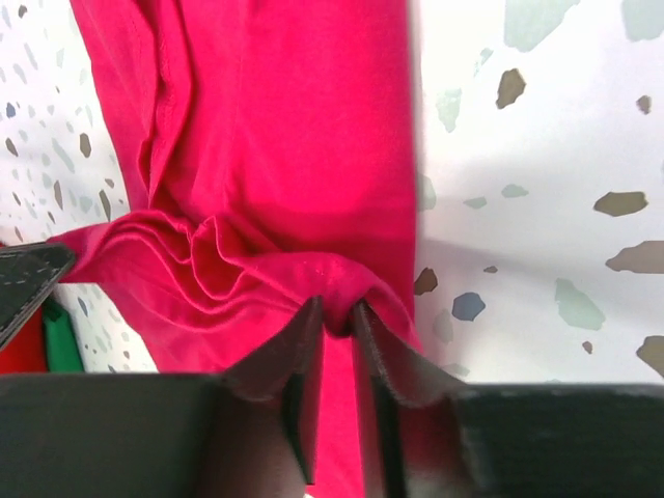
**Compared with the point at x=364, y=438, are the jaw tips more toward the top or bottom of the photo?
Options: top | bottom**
top

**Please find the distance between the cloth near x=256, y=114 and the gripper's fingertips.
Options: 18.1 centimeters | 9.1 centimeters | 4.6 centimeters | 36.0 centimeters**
9.1 centimeters

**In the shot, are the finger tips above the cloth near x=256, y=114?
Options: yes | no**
no

